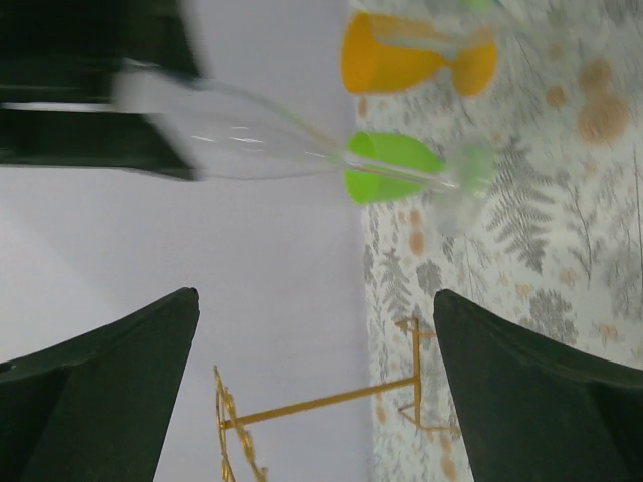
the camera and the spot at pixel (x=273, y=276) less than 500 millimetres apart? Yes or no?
no

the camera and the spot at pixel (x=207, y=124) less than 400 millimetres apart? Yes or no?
yes

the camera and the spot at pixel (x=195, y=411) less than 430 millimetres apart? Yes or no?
no

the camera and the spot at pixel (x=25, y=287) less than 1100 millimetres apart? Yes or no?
yes

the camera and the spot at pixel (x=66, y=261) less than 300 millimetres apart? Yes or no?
no

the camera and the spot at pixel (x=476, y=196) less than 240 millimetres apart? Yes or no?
no

